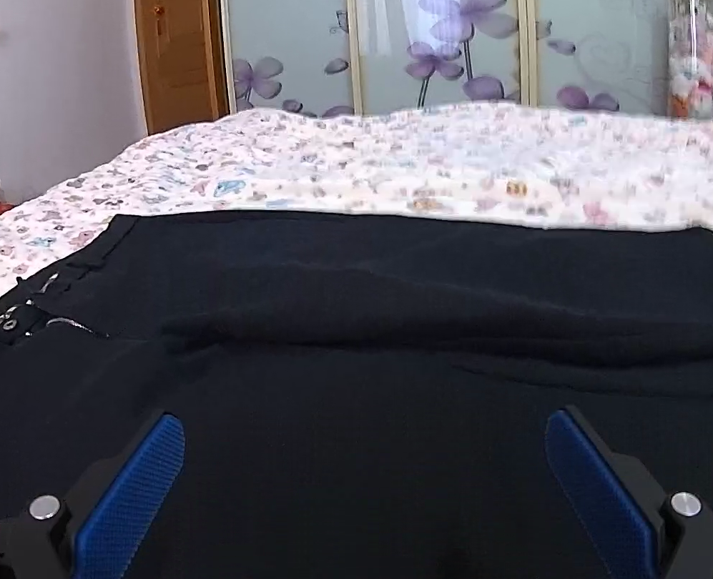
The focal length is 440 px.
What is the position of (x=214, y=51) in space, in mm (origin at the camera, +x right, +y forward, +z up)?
(-788, 2071, 1304)

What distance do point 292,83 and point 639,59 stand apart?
179.0 cm

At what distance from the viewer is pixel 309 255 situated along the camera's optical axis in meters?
0.348

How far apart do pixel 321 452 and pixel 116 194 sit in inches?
23.54

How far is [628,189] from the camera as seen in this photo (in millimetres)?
464

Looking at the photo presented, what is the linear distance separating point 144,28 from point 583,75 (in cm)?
293.6

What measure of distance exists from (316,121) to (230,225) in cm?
68.0

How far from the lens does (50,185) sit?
2.158m

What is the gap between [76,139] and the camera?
230.5 cm

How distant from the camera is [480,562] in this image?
0.120 m

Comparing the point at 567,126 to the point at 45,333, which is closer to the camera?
the point at 45,333

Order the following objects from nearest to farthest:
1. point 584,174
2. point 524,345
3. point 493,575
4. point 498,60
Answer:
point 493,575, point 524,345, point 584,174, point 498,60

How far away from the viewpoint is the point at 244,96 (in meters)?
2.207

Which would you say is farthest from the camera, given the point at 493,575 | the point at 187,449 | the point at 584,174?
the point at 584,174

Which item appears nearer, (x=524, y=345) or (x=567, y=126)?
(x=524, y=345)

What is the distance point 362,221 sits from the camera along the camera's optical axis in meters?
0.405

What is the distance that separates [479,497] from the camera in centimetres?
14.3

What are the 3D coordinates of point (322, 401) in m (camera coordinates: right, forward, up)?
(-0.016, 0.198, -0.052)

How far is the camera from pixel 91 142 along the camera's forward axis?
2.452 m

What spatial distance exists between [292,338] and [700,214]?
0.466m

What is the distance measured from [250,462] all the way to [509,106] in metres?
1.184

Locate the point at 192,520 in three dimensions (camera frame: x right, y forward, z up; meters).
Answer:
(-0.062, 0.141, -0.087)

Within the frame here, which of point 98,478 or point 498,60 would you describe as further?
point 498,60
